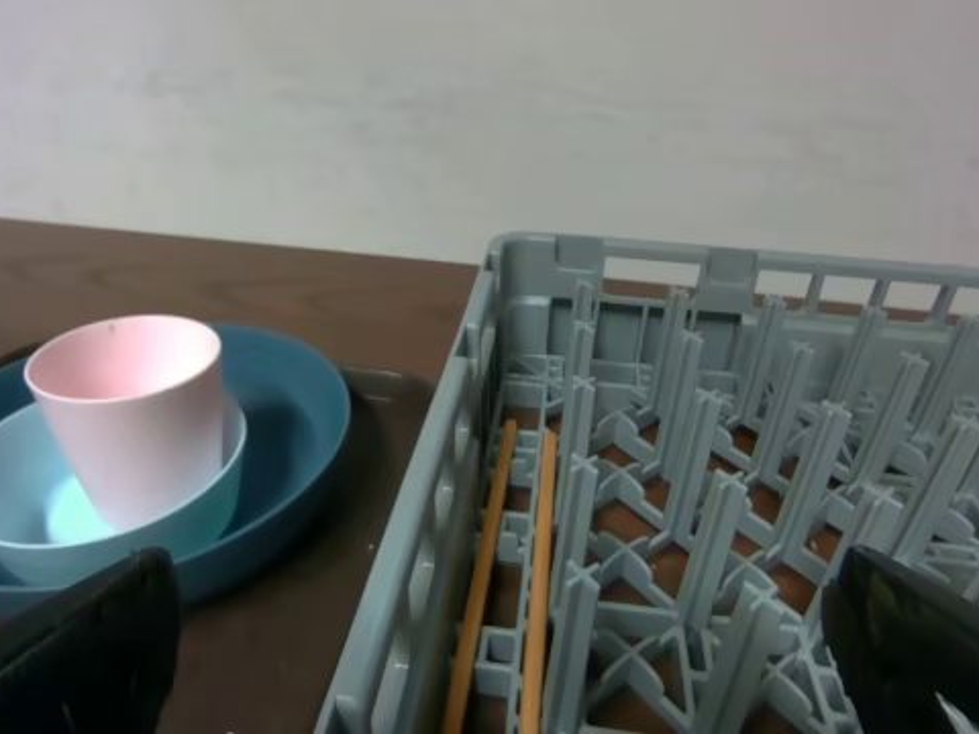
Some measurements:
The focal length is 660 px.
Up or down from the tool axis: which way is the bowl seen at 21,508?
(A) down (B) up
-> A
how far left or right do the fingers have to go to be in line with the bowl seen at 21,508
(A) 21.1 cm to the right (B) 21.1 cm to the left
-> B
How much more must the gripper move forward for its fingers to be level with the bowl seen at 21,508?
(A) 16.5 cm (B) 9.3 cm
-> A
